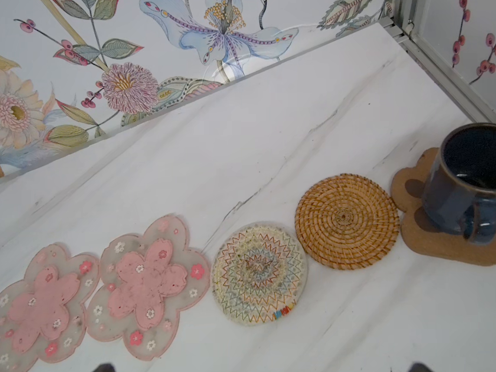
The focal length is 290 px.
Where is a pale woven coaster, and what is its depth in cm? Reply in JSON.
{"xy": [345, 214], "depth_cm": 31.6}
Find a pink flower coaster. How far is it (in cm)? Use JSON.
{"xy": [36, 312], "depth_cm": 35.9}
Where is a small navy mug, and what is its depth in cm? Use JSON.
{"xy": [487, 164], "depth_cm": 25.1}
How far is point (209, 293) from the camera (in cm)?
31.6
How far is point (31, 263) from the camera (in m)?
0.398
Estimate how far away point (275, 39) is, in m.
0.487
